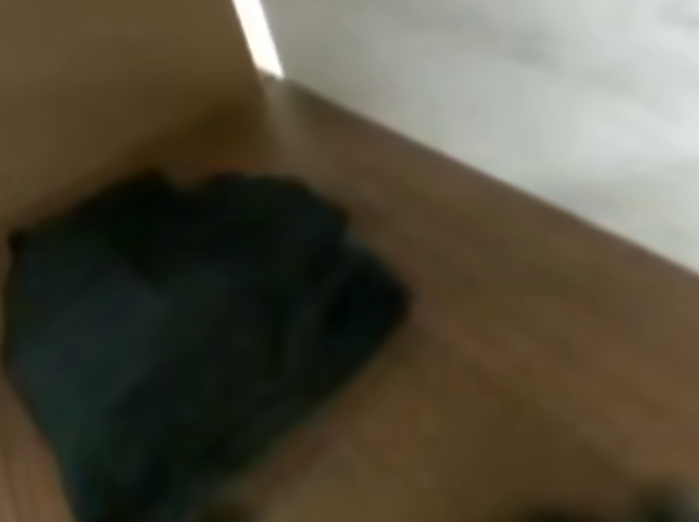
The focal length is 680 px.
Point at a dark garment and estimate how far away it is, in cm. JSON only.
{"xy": [202, 307], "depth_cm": 38.3}
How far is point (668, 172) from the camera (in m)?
0.427
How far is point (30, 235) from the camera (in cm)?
46.7
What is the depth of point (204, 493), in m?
0.376
